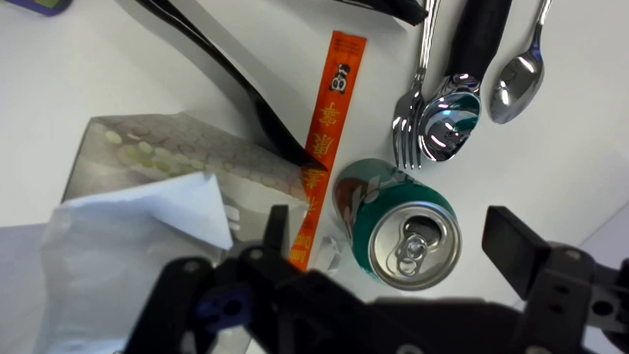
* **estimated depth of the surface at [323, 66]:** 31 centimetres
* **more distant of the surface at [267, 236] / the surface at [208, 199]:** The surface at [208, 199]
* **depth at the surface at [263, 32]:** 30 centimetres
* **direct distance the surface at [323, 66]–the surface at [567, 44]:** 21 centimetres
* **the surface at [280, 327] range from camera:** 10 centimetres
